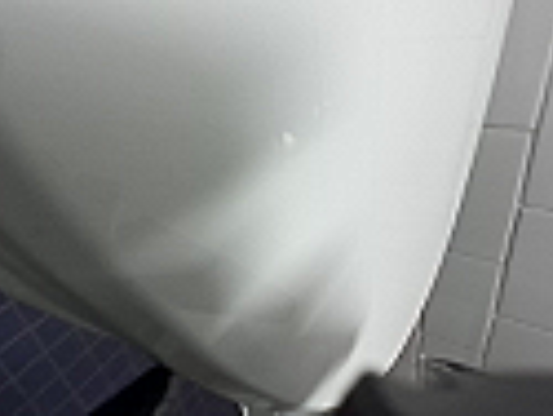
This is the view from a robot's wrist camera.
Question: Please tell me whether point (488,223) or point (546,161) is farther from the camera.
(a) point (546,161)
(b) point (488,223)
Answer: b

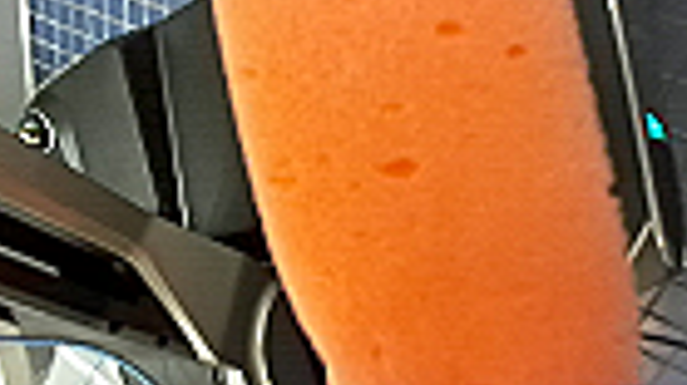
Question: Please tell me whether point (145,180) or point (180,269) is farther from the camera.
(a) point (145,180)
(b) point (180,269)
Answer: a

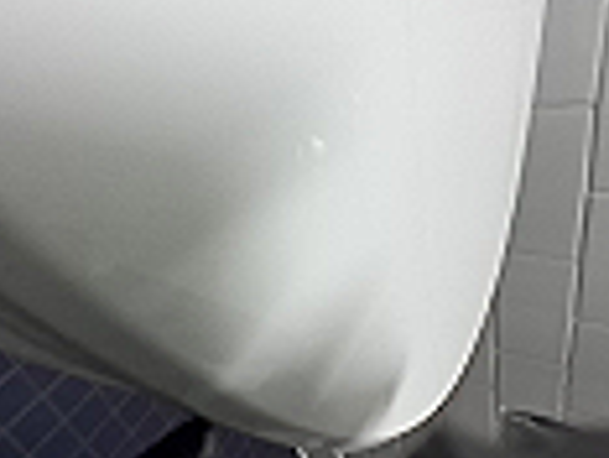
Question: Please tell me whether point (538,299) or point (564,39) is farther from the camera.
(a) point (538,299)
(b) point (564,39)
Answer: a

